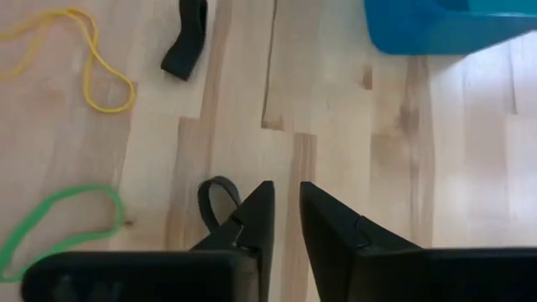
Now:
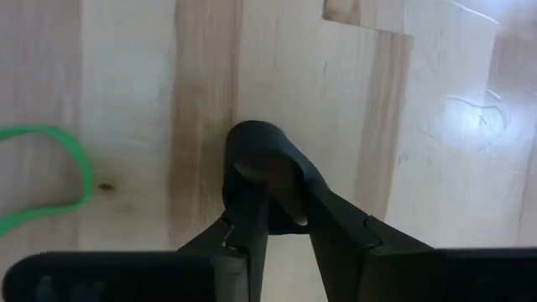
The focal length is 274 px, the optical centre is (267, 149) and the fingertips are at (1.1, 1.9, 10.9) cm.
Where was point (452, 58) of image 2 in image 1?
[344, 147]
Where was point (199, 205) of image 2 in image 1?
[183, 236]
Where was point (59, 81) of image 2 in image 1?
[112, 162]
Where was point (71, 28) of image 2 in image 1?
[122, 136]
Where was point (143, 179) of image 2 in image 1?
[153, 217]
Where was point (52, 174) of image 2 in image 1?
[97, 215]
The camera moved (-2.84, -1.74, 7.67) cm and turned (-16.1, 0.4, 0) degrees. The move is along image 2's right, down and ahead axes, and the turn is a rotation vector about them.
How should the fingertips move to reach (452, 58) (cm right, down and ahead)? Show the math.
Match in image 1: (344, 147)
Lens distortion: small
With the camera's turn undone = (344, 147) rotated by (16.1, -0.4, 0) degrees = (345, 68)
Parallax in x = 345 - 452 = -107 px
Pixels from centre = 345 - 267 = 78 px
Depth = (focal length * move right - pixels from centre * move ahead) / parallax = (274 * (-2.84) - 78 * 7.67) / (-107) = (-778.16 - 598.26) / (-107) = -1376.42 / (-107) = 12.9 cm
Right of the camera ≈ 8.9 cm
Down from the camera ≈ -4.3 cm
Offset = (right, down, depth) - fingertips = (8.9, -4.3, 12.9) - (1.1, 1.9, 10.9) = (7.8, -6.2, 2.0) cm
If I closed now, would that point be between the fingertips? no
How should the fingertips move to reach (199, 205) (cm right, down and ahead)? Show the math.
Match in image 1: (183, 236)
Lens distortion: small
With the camera's turn undone = (183, 236) rotated by (16.1, -0.4, 0) degrees = (185, 156)
Parallax in y = 156 - 205 = -49 px
Pixels from centre = 156 - 149 = 7 px
Depth = (focal length * move down - pixels from centre * move ahead) / parallax = (274 * (-1.74) - 7 * 7.67) / (-49) = (-476.76 - 53.69) / (-49) = -530.45 / (-49) = 10.8 cm
Right of the camera = (x - centre x) * depth / focal length = (199 - 267) * 10.8 / 274 = -2.7 cm
Down from the camera = (y - centre y) * depth / focal length = (205 - 149) * 10.8 / 274 = 2.2 cm
Offset = (right, down, depth) - fingertips = (-2.7, 2.2, 10.8) - (1.1, 1.9, 10.9) = (-3.8, 0.3, -0.1) cm
If I closed now, would that point be between the fingertips? maybe
